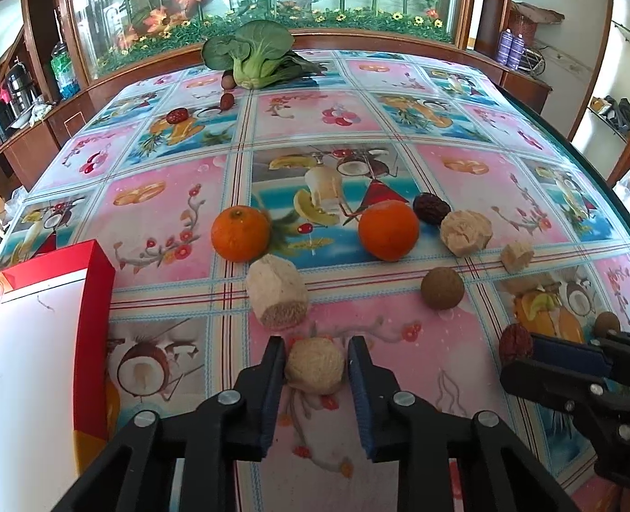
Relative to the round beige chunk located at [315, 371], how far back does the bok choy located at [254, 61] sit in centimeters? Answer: 19.2
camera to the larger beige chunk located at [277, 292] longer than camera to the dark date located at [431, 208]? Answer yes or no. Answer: No
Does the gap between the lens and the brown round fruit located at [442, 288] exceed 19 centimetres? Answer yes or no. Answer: No
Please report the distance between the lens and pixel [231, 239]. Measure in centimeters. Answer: 13.8
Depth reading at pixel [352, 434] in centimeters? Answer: 9.9
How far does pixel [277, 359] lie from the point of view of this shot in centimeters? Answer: 9.9
